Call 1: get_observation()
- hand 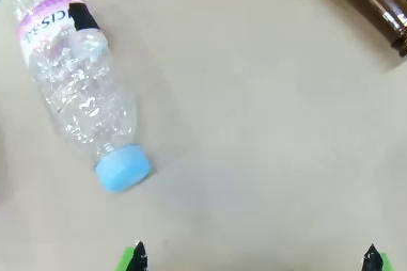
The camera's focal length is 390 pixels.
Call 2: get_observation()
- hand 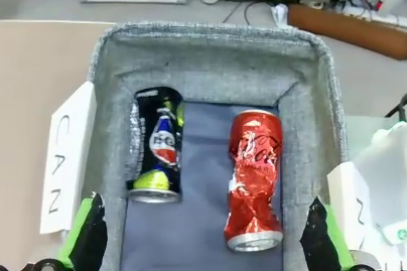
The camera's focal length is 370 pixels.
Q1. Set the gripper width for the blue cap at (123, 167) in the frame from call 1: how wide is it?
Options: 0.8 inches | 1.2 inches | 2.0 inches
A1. 1.2 inches

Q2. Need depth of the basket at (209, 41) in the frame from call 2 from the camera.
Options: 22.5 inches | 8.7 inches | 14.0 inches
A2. 14.0 inches

